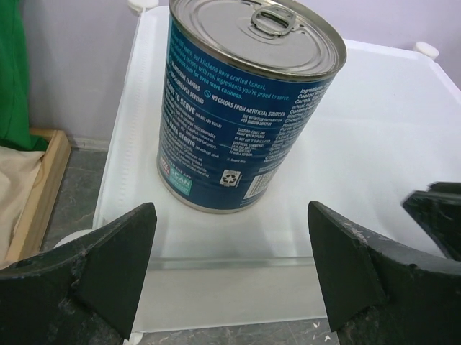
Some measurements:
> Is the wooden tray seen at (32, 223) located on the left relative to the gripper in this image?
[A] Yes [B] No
A
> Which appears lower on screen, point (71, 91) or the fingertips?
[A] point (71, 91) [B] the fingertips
B
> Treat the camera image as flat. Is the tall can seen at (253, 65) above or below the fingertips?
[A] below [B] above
B
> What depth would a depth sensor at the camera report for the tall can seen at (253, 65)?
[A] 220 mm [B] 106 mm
B
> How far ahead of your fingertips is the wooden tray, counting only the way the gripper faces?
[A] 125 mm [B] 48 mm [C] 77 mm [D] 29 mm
A
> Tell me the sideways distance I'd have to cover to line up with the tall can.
10 mm to the right.
